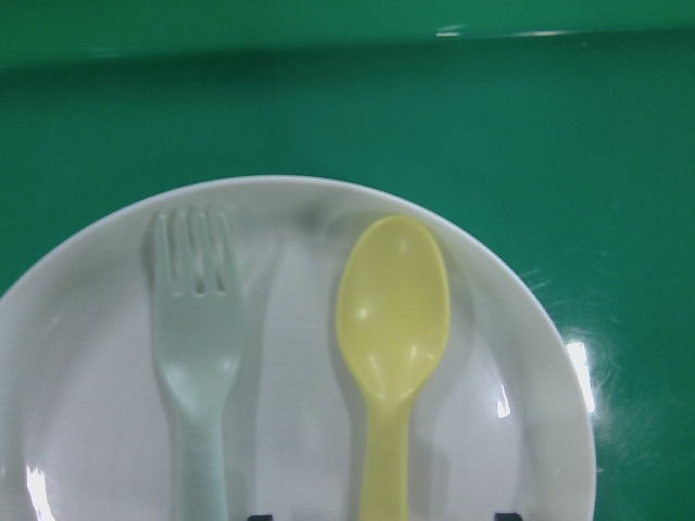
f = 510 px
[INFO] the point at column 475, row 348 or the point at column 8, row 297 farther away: the point at column 475, row 348
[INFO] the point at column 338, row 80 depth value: 15 centimeters
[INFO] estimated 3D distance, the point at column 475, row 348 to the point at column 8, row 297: 13 centimeters
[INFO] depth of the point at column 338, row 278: 16 centimeters
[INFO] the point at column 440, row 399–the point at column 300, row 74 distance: 11 centimeters
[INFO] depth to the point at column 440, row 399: 16 centimeters
